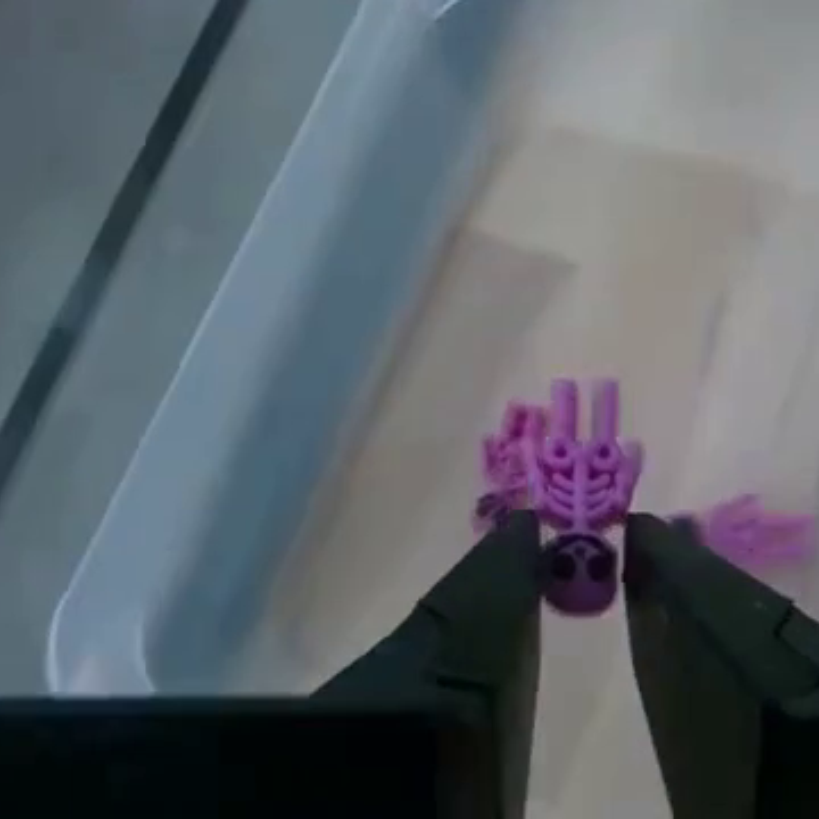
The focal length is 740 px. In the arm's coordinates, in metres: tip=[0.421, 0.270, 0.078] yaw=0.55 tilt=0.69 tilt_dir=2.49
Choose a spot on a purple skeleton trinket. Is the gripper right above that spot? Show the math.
Purple skeleton trinket: at (576, 487)
Where the gripper would land: (584, 544)
Gap right in the image ≈ 0.000 m
Gap up in the image ≈ 0.008 m
Image right, in the arm's axes = (cos(yaw), sin(yaw)) = (cos(0.55), sin(0.55)) = (0.853, 0.523)
Image up, in the arm's axes = (-sin(yaw), cos(yaw)) = (-0.523, 0.853)
Move = gap right × image right + gap up × image up = 0.000 × (0.853, 0.523) + 0.008 × (-0.523, 0.853) = (-0.004, 0.007) m
New position = tip + move = (0.421, 0.270) + (-0.004, 0.007) = (0.417, 0.277) m
Length of the move = √((-0.004)² + 0.007²) = 0.008 m
Lined up (within 0.02 m)? 0.008 < 0.02, so yes
